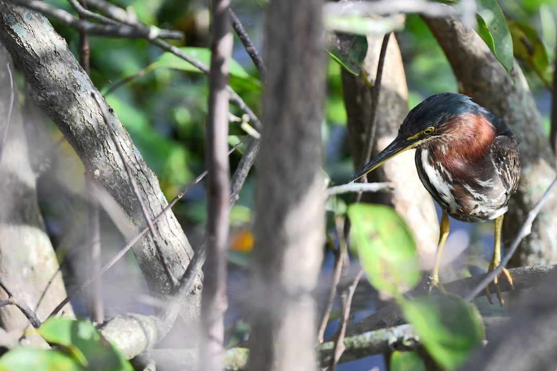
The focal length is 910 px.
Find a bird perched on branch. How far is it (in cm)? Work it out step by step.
Pixel: (460, 165)
Edges: (432, 96), (513, 288)
Size in the image = sqrt((513 - 432)^2 + (288 - 96)^2) = 208 px
Actual size ≈ 18.0 cm
Depth = focal length * actual size / size in the image = 910 * 18.0 / 208 = 78.8 cm
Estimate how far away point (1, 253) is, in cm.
73.9
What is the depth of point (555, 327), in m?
0.45
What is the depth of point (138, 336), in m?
0.59
